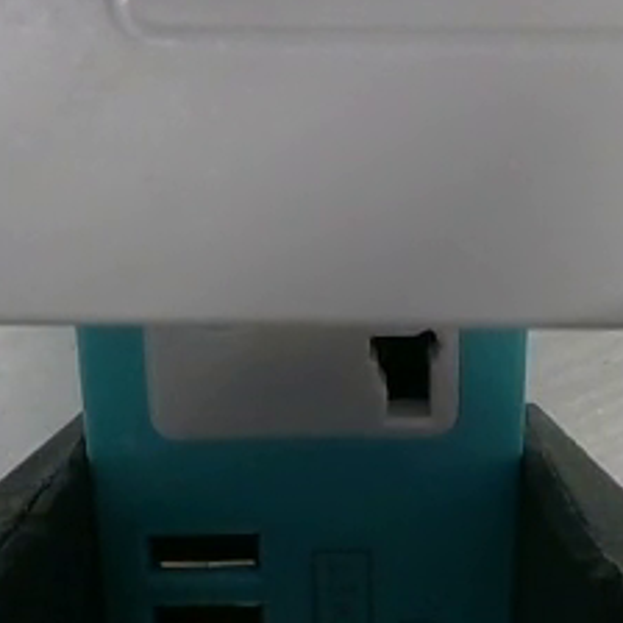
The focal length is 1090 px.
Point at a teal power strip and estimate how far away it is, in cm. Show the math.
Location: (304, 591)
Edges: (107, 596), (511, 599)
Apparent size = sqrt((511 - 107)**2 + (599 - 596)**2) = 404 px
Physical size ~ 4.5 cm
Depth = focal length * physical size / apparent size = 1090 * 4.5 / 404 = 12.1 cm
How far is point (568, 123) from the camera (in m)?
0.08
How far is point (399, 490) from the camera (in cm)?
11.9
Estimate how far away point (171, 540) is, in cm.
12.0
